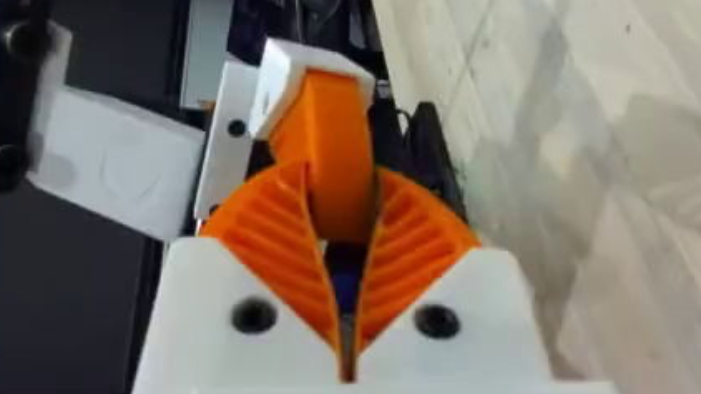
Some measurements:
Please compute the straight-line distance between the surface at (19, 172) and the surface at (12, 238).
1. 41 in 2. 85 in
2

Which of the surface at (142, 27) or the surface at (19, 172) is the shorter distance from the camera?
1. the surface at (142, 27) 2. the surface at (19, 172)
2

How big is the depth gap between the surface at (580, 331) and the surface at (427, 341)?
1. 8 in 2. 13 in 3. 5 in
1

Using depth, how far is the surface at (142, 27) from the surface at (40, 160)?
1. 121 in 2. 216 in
1

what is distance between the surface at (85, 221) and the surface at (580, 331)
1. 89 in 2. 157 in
1

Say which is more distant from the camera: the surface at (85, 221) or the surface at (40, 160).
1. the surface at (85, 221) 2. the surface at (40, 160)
1

